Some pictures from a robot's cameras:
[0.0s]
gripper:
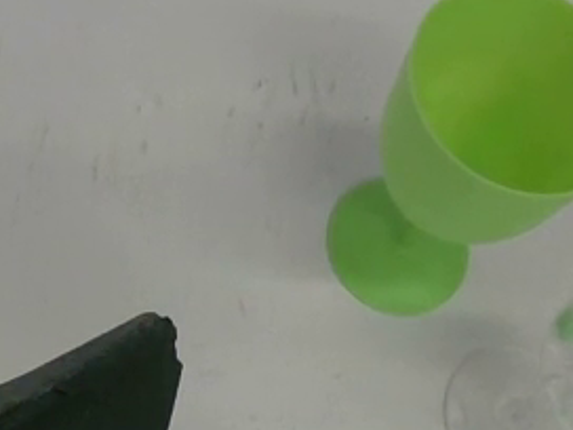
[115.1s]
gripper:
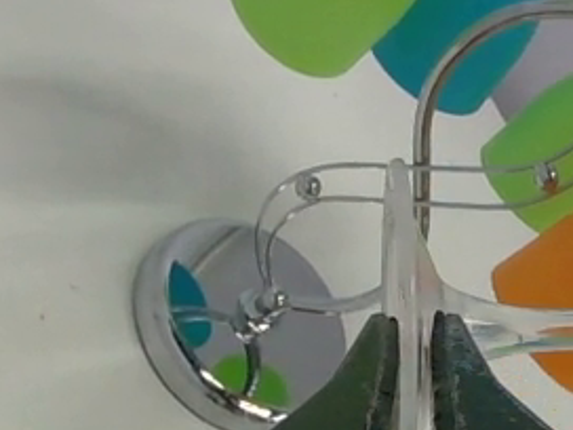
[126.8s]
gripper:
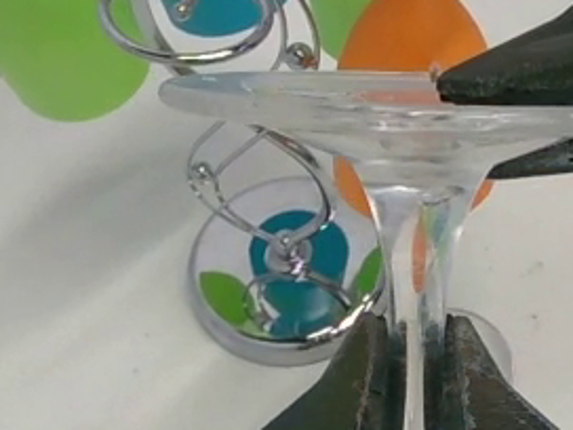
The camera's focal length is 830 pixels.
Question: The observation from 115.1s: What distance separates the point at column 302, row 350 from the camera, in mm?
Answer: 529mm.

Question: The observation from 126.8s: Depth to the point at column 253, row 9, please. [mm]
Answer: 478mm.

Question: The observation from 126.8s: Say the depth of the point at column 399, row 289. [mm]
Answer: 117mm.

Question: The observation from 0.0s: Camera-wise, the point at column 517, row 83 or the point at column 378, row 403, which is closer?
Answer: The point at column 517, row 83.

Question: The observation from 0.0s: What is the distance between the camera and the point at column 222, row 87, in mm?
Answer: 443mm.

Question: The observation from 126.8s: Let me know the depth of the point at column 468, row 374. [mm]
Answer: 107mm.

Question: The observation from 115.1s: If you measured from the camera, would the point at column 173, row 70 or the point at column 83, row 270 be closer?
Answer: The point at column 83, row 270.

